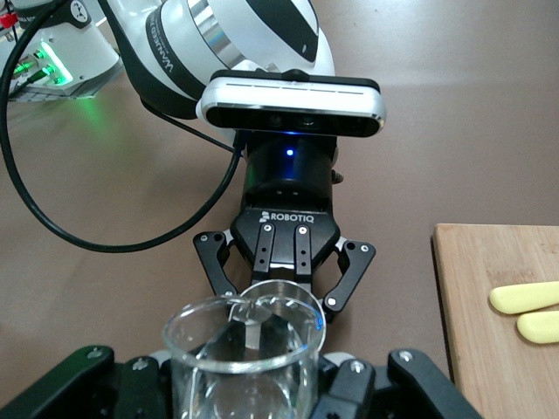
Prompt: Would pixel (115, 295) be more than 20 centimetres from the camera in this shot?
Response: yes

Prompt: From the camera's point of view, is pixel (307, 115) or pixel (479, 243) farther away?
Response: pixel (479, 243)

Prompt: If I'm looking through this camera, how far away is pixel (155, 400)? No need to be exact.
Response: 9 centimetres

Prompt: distance camera pixel (17, 161)
No need to be exact.
Response: 55 centimetres

Prompt: Next, the distance between pixel (46, 367) and pixel (17, 161). No need to be exact.
Response: 40 centimetres

Prompt: What's the camera depth reading for pixel (124, 38)? No need to be exact.
Response: 24 centimetres

Prompt: Looking at this photo, what's the depth of pixel (46, 367)? No need to be exact.
Response: 31 centimetres

